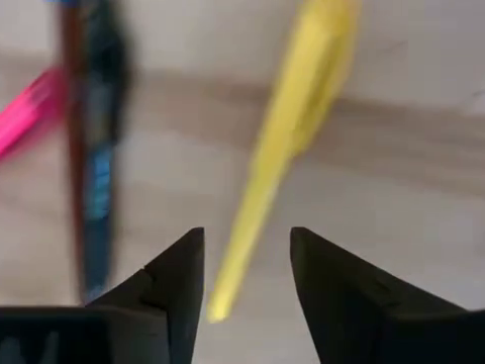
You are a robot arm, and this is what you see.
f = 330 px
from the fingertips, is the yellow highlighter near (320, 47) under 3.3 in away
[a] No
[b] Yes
[b]

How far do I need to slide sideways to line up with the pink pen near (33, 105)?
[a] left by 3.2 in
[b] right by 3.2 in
[a]

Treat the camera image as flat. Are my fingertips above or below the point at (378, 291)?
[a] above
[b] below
[a]

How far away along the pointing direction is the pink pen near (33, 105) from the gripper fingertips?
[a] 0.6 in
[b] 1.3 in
[b]

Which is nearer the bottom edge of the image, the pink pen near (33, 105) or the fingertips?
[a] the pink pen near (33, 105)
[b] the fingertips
[b]

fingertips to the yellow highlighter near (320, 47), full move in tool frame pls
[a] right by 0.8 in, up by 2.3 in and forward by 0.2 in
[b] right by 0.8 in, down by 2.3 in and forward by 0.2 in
[a]

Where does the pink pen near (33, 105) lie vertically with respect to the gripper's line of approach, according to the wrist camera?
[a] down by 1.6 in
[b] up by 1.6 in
[b]

